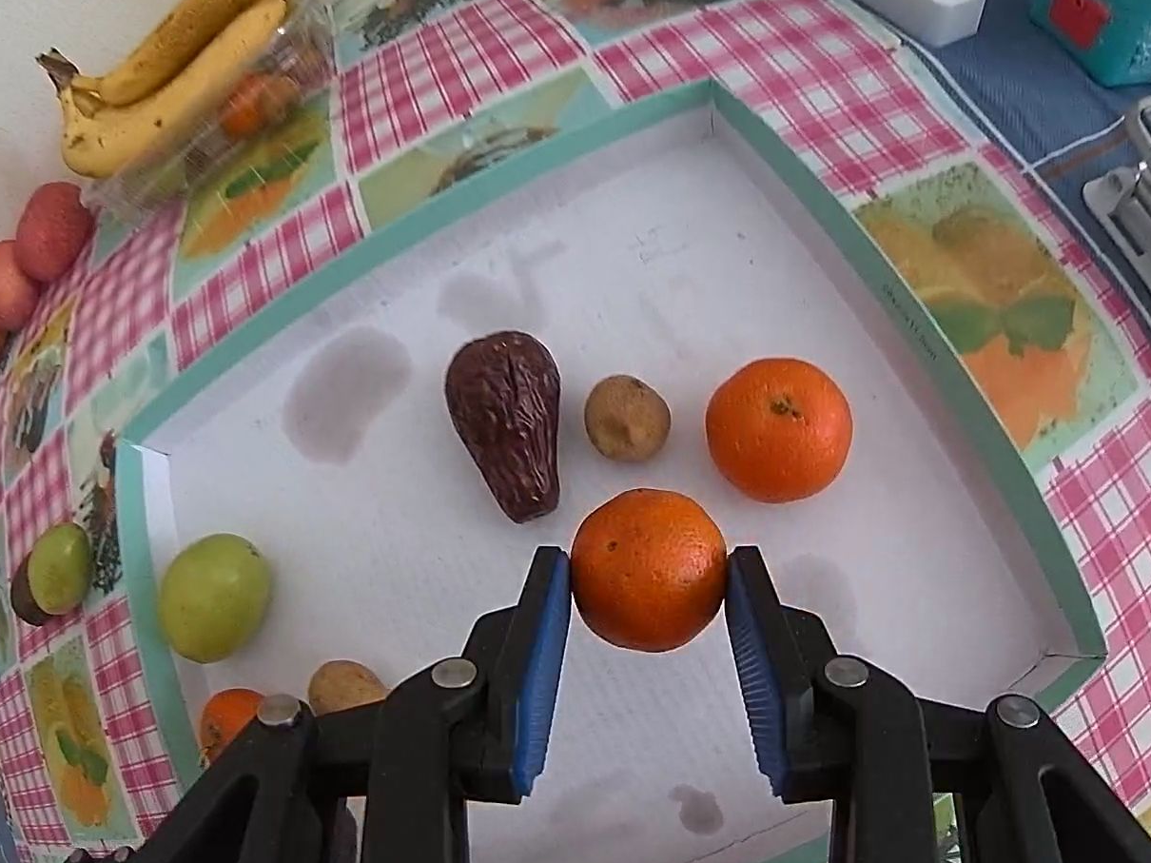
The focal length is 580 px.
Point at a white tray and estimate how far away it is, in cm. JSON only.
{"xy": [417, 294], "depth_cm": 19.8}
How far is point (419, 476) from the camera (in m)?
0.175
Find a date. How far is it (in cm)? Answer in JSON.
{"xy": [504, 422], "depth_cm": 15.1}
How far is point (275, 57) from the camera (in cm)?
21.1
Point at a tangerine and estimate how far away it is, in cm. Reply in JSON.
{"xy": [650, 570], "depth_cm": 10.7}
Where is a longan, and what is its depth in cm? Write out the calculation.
Location: (628, 418)
Edges: (584, 419), (671, 419)
Apparent size = 671 - 584 = 87 px
Actual size ≈ 2.3 cm
Distance from the camera = focal length · actual size / apparent size = 580 · 2.3 / 87 = 15.3 cm
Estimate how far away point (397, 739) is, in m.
0.061
